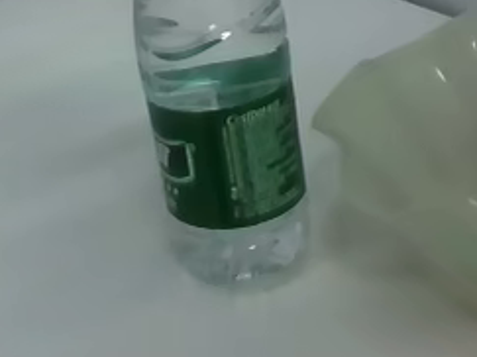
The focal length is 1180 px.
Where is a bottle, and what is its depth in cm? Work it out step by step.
Pixel: (212, 42)
Edge pixels: (139, 68), (287, 50)
Span in the image = √((287 - 139)² + (68 - 50)²) = 149 px
Physical span ≈ 6.0 cm
Distance from the camera = focal length · physical span / span in the image = 1180 · 6.0 / 149 = 47.5 cm
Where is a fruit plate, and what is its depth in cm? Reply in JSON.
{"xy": [474, 238], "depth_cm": 40.2}
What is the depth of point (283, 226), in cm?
48.9
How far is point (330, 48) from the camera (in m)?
0.701
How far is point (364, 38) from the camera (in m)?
0.703
